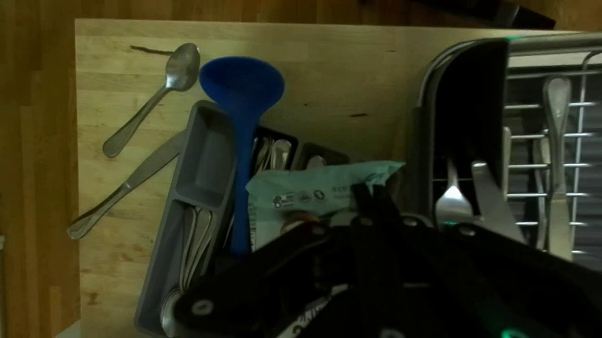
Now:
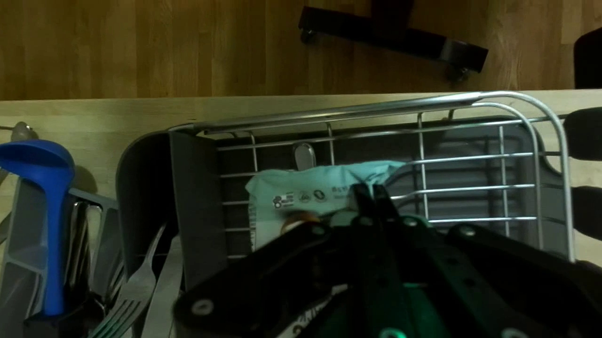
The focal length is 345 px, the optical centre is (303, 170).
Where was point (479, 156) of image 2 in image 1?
out of view
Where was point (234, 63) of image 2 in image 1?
[281, 18]
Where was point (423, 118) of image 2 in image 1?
out of view
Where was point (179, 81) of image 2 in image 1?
hidden
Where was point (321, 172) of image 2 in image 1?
moved
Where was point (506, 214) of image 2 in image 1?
out of view
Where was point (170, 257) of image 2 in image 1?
[477, 182]
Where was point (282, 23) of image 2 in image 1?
out of view
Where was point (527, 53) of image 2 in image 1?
[586, 27]
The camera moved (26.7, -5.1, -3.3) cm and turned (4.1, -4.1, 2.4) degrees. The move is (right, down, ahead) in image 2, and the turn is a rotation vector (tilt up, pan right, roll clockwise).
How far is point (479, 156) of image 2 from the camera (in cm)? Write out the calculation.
In image 1: out of view, so can't triangulate
Depth by eye ≈ 33.6 cm
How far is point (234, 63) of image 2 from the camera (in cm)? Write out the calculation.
In image 1: (281, 18)
Lens distortion: small
With the camera's turn undone = (281, 18) rotated by (-4.1, 4.1, -2.4) degrees = (300, 47)
Parallax in x = 300 - 234 = 66 px
Pixels from centre = 300 - 303 = -3 px
Depth = (focal length · move right - pixels from centre · move ahead) / parallax = (345 · 26.7 - (-3) · (-3.3)) / 66 = (9211.5 - 9.9) / 66 = 9201.6 / 66 = 139.4 cm
